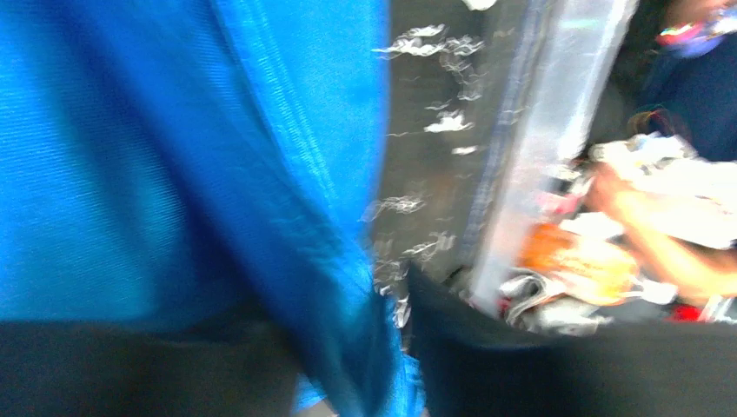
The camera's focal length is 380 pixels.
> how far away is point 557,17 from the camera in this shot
About 31.4cm.
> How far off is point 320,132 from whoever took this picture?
It's roughly 11.2cm from the lens.
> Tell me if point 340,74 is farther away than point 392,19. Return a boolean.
false
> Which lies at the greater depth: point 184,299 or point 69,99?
Point 184,299 is the more distant one.
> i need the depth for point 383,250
Around 20.3cm.
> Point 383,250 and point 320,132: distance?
About 10.5cm, straight-line.
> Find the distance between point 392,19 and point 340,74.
Just about 4.5cm.
